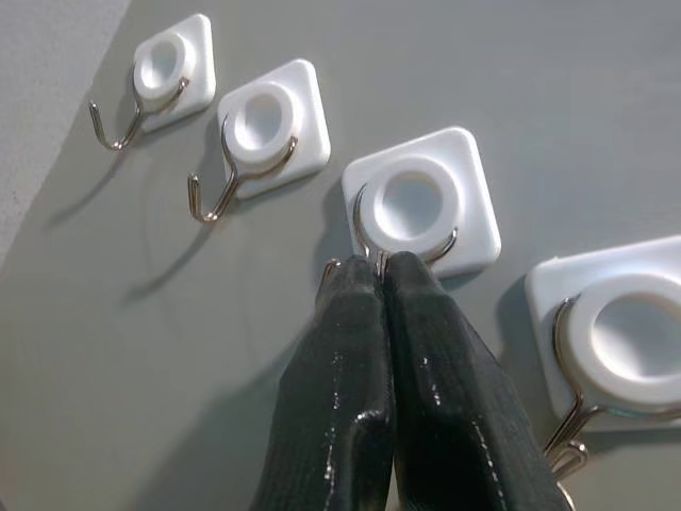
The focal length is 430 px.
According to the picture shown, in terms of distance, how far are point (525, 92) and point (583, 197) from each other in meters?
0.03

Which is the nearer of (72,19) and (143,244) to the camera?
(143,244)

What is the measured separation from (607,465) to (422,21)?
0.435ft

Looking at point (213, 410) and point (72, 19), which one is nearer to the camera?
point (213, 410)

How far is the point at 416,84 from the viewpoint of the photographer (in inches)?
5.30

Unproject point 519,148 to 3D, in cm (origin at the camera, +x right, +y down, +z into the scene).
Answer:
(5.0, -2.9, 11.9)

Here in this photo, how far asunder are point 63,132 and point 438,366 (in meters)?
0.21

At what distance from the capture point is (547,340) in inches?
4.18

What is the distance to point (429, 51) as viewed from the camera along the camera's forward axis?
0.13m

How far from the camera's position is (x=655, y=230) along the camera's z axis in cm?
10.2

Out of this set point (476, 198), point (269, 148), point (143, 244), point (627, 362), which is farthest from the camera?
point (143, 244)

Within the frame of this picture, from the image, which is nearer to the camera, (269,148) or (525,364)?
(525,364)

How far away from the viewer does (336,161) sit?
0.473 ft

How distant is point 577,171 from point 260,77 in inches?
4.52

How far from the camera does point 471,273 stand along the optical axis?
120 millimetres

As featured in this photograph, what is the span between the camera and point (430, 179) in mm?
122

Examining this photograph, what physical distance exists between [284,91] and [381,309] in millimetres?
103

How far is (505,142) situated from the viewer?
12.1 centimetres

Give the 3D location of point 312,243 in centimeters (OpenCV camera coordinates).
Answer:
(-0.9, -0.4, 14.4)

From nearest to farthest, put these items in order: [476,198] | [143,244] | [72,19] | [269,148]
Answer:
[476,198]
[269,148]
[143,244]
[72,19]

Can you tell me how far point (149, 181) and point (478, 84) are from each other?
0.14 metres

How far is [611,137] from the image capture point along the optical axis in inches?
4.31

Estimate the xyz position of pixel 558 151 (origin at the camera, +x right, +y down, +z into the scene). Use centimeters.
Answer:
(5.9, -2.7, 11.5)
